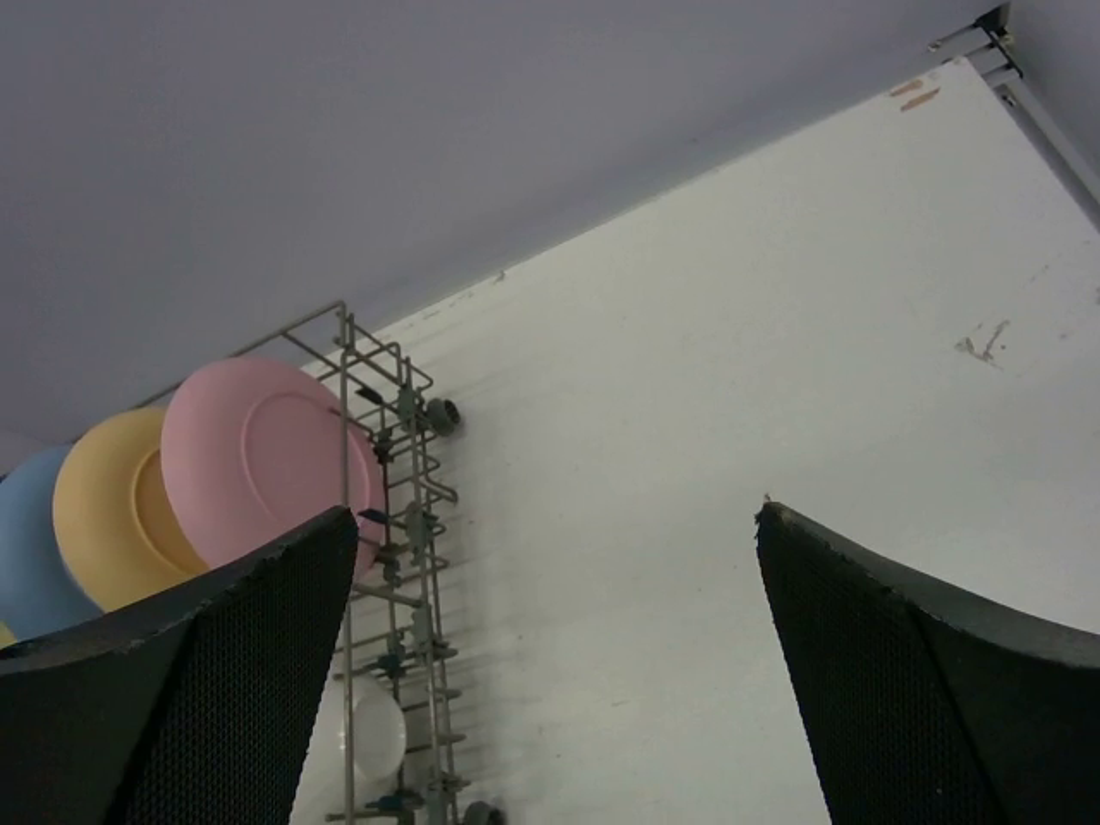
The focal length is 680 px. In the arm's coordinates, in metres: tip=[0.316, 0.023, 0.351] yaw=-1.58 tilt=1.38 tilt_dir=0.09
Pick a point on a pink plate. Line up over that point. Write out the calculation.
Pink plate: at (250, 437)
Spot straight below the gripper: (813, 677)
Gap right in the image ≈ -0.310 m
Gap up in the image ≈ 0.149 m
Image right, in the arm's axes = (cos(yaw), sin(yaw)) = (cos(-1.58), sin(-1.58)) = (-0.009, -1.000)
Image up, in the arm's axes = (-sin(yaw), cos(yaw)) = (1.000, -0.009)
Move = gap right * image right + gap up * image up = -0.310 * (-0.009, -1.000) + 0.149 * (1.000, -0.009) = (0.152, 0.309) m
Goal = tip + move = (0.316, 0.023) + (0.152, 0.309) = (0.468, 0.332) m
Length of the move = sqrt(0.152^2 + 0.309^2) = 0.344 m
Already lined up (within 0.02 m)? 0.344 >= 0.02, so no
